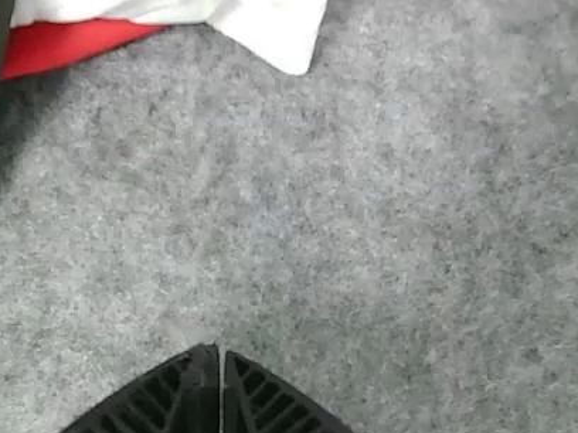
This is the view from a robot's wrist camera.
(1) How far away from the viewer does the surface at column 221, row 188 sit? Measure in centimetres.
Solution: 18.2
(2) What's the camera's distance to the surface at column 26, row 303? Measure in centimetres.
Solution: 17.2
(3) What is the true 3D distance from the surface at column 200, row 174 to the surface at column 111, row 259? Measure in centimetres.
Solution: 3.5
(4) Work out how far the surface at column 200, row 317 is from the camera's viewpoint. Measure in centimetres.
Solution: 17.6
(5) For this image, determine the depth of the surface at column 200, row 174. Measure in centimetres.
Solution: 18.2
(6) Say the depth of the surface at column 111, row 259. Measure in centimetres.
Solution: 17.6
